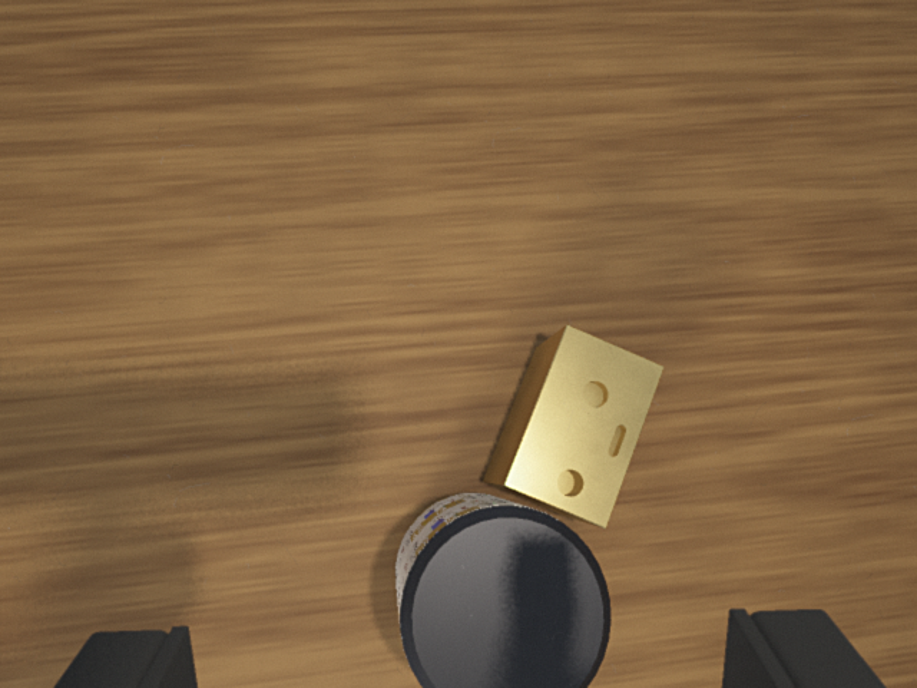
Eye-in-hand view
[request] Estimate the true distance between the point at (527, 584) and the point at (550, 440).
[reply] Roughly 0.07 meters
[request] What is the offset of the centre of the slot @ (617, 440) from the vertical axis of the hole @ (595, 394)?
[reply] Roughly 0.02 meters
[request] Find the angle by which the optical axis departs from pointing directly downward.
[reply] Roughly 11 degrees
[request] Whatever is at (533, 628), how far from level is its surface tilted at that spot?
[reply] Roughly 0 degrees
